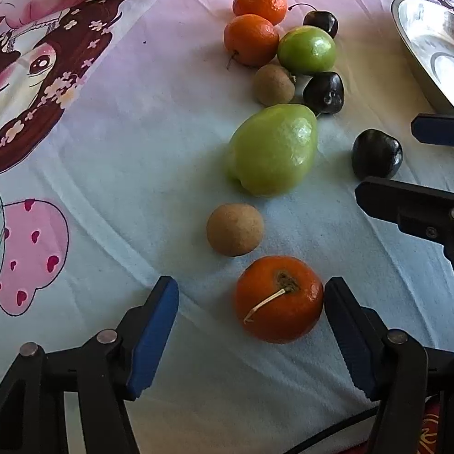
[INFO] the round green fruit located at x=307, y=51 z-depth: 0.140 metres
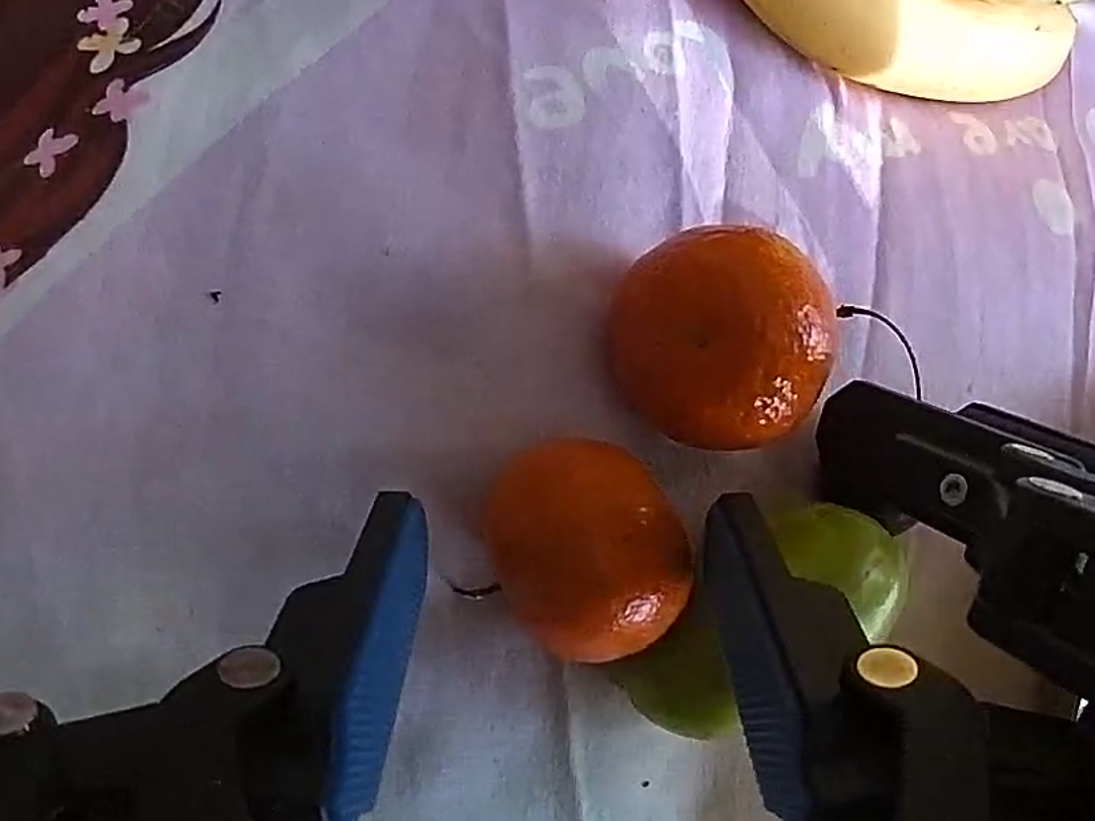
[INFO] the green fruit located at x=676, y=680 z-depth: 0.123 metres
